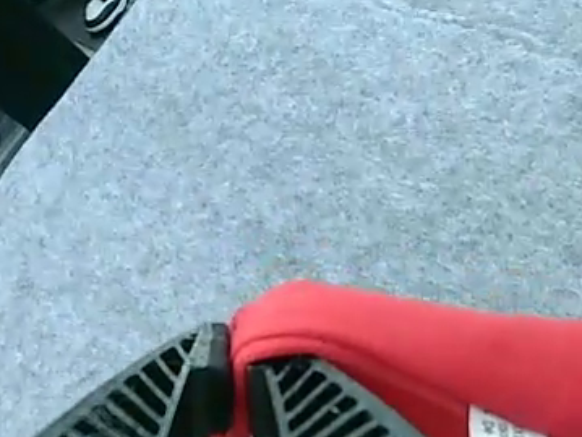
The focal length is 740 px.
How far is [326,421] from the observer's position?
4.07 inches

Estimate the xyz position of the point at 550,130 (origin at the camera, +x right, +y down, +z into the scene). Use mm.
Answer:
(101, -34, 292)

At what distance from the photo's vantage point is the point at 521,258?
0.274 m

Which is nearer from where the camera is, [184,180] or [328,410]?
[328,410]

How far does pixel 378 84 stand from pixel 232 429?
0.792 ft

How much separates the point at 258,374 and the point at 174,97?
30.0cm

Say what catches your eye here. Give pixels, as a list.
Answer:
- red shirt (542, 402)

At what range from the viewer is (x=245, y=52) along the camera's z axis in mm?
391

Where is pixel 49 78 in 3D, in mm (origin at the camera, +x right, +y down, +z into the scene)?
(-360, -209, 1088)

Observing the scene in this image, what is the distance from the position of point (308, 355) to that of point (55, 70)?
41.59 inches

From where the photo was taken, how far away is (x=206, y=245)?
344 millimetres

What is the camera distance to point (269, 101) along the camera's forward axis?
367mm

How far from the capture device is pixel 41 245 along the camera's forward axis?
396mm

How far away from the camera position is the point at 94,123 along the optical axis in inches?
16.63

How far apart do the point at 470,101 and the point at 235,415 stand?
0.223 meters

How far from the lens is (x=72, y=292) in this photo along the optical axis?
37.0cm

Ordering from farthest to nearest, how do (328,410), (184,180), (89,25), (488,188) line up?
(89,25), (184,180), (488,188), (328,410)

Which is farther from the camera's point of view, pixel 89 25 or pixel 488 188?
pixel 89 25
